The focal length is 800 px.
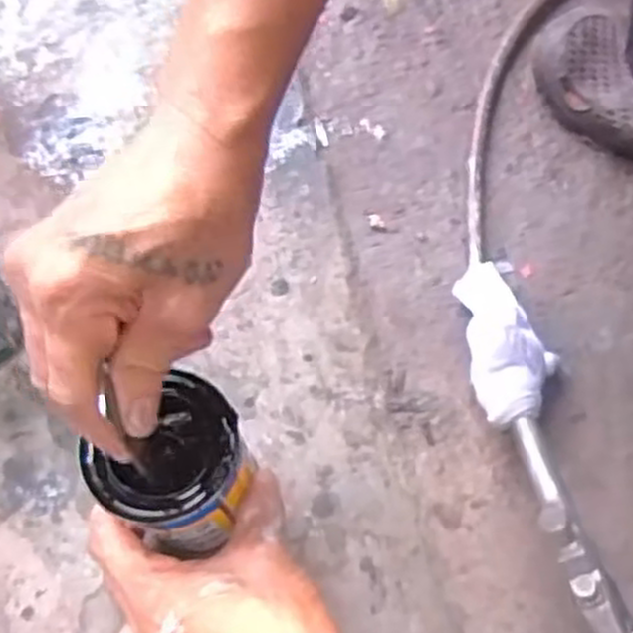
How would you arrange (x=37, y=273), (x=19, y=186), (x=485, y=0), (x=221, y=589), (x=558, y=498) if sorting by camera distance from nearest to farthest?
1. (x=37, y=273)
2. (x=221, y=589)
3. (x=558, y=498)
4. (x=19, y=186)
5. (x=485, y=0)

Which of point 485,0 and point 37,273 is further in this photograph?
point 485,0

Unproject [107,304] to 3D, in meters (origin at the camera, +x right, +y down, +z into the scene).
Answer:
(-0.075, -0.004, 0.292)

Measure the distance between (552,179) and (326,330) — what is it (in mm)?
212

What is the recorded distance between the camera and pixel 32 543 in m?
0.486

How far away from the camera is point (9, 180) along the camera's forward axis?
1.897 feet

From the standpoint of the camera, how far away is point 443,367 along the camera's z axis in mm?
529

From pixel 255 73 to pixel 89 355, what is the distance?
0.120m

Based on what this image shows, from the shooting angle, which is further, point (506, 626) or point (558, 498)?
point (506, 626)

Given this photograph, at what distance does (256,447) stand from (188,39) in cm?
27.3

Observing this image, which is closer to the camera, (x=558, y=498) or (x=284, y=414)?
(x=558, y=498)

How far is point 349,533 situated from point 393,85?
0.341 metres

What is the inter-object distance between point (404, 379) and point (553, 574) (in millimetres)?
153

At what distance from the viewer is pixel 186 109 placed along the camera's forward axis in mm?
305

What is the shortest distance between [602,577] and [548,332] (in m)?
0.193

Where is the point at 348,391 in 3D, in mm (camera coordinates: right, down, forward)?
(22, 49, 517)

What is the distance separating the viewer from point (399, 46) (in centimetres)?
62.9

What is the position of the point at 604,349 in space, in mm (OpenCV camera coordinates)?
(198, 23, 537)

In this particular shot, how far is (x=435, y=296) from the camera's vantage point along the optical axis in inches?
21.57

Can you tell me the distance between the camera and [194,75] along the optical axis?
30.2cm

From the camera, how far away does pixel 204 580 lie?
1.213 ft

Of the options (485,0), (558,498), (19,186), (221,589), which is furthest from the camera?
(485,0)

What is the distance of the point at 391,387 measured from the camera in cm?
52.1
